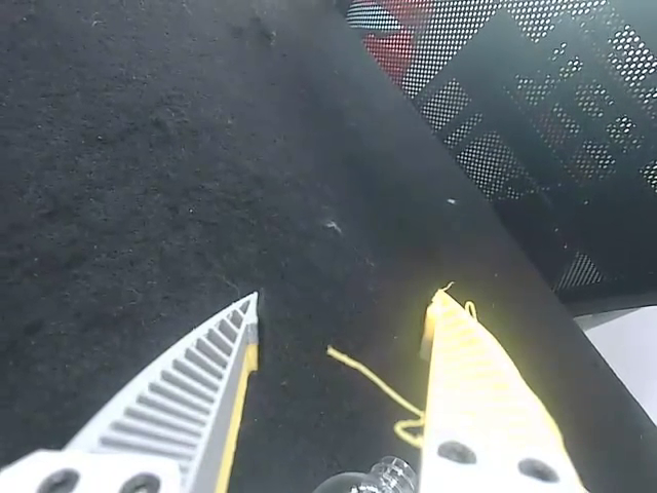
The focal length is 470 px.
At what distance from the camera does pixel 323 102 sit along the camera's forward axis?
36.9 cm

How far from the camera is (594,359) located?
15.83 inches

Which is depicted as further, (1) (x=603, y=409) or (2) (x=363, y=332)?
(1) (x=603, y=409)

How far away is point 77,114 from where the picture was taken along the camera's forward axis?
228 millimetres

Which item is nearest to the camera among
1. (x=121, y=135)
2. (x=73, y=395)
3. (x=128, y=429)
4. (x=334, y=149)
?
(x=128, y=429)

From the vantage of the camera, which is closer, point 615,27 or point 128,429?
point 128,429

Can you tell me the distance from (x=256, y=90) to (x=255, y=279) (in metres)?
0.151

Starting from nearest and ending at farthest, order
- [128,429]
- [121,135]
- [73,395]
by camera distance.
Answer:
[128,429], [73,395], [121,135]

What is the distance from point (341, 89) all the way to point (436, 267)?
0.172 metres

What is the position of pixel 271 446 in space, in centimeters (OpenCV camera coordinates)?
(-1.9, 8.5, 19.5)

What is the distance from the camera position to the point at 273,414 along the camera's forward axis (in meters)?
0.203

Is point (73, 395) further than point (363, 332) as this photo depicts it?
No

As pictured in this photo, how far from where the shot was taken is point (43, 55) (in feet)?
0.769

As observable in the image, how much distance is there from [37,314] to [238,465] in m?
0.095

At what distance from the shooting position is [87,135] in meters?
0.225

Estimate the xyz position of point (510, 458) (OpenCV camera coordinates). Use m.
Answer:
(0.031, 0.035, 0.075)

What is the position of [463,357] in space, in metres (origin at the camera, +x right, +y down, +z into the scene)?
(0.032, 0.026, 0.103)

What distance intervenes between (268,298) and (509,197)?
1.116 ft

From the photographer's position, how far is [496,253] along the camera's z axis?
398 millimetres

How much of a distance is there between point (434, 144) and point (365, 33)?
0.165 meters

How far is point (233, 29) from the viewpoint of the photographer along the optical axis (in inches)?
13.69

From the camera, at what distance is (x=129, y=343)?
0.185 m

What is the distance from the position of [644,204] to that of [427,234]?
0.198 meters
